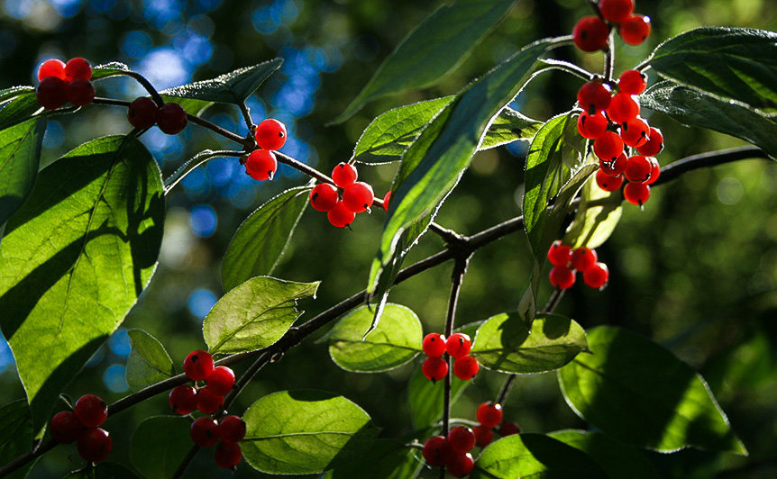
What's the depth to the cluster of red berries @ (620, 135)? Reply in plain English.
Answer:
Close to 22.6 cm.
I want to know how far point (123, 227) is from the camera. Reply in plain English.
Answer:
That's 20.7 cm.
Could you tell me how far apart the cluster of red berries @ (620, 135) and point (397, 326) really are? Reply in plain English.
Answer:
Around 8.6 cm.
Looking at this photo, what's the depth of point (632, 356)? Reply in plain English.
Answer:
Maybe 27.4 cm.
